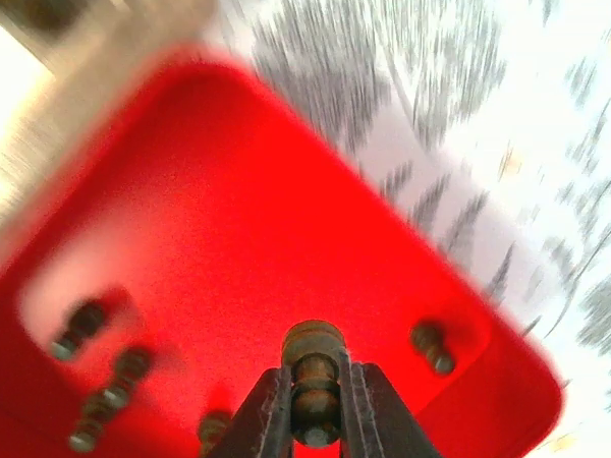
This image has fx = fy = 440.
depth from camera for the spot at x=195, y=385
~20.3 centimeters

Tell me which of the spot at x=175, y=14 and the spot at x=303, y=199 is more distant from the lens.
The spot at x=303, y=199

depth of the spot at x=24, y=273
~17.8 centimeters

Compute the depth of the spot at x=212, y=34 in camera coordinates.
~16.6 centimeters

